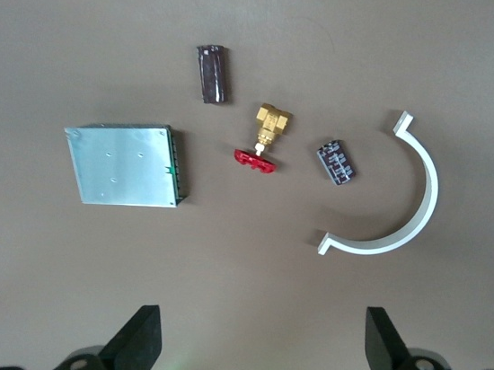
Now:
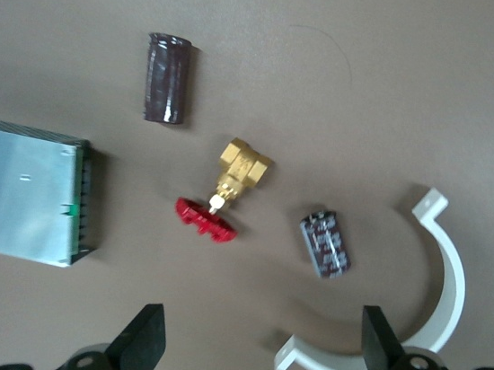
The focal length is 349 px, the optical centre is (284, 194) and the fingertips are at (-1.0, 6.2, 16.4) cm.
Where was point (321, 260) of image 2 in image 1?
[334, 173]
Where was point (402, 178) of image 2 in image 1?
[381, 108]
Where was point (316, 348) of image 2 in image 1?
[344, 238]
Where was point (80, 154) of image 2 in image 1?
[169, 133]
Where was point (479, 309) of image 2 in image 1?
[454, 191]
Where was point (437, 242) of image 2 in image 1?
[412, 146]
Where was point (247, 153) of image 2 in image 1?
[273, 111]
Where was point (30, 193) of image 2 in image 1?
[144, 164]
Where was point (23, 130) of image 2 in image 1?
[131, 126]
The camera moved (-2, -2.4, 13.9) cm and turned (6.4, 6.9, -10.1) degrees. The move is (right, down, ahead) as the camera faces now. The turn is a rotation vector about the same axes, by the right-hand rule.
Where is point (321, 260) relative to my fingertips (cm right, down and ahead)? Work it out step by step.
In image 1: (334, 173)
Lens distortion: small
With the camera's turn undone = (334, 173) rotated by (-6.4, -6.9, 10.1) degrees = (291, 217)
Parallax in y = 217 − 260 = -43 px
Pixels from centre = 217 − 194 = 23 px
Depth = (focal length × move down − pixels from centre × move ahead) / parallax = (349 × (-2.4) − 23 × 13.9) / (-43) = (-837.6 − 319.7) / (-43) = -1157.3 / (-43) = 26.9 cm
Right of the camera = (x − centre x) × depth / focal length = (321 − 284) × 26.9 / 349 = 2.9 cm
Down from the camera = (y − centre y) × depth / focal length = (260 − 194) × 26.9 / 349 = 5.1 cm
From the fingertips = (right, down, depth) − fingertips = (2.9, 5.1, 26.9) − (-1.0, 6.2, 16.4) = (3.9, -1.1, 10.5) cm
Between the fingers? no
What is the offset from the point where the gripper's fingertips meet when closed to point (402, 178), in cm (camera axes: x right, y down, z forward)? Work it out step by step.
In image 1: (381, 108)
Lens distortion: small
With the camera's turn undone = (381, 108) rotated by (-6.4, -6.9, 10.1) degrees = (345, 164)
Parallax in x = 345 − 402 = -57 px
Pixels from centre = 345 − 284 = 61 px
Depth = (focal length × move right − pixels from centre × move ahead) / parallax = (349 × (-2) − 61 × 13.9) / (-57) = (-698 − 847.9) / (-57) = -1545.9 / (-57) = 27.1 cm
Right of the camera = (x − centre x) × depth / focal length = (402 − 284) × 27.1 / 349 = 9.2 cm
Down from the camera = (y − centre y) × depth / focal length = (178 − 194) × 27.1 / 349 = -1.2 cm
From the fingertips = (right, down, depth) − fingertips = (9.2, -1.2, 27.1) − (-1.0, 6.2, 16.4) = (10.2, -7.4, 10.7) cm
Between the fingers? no
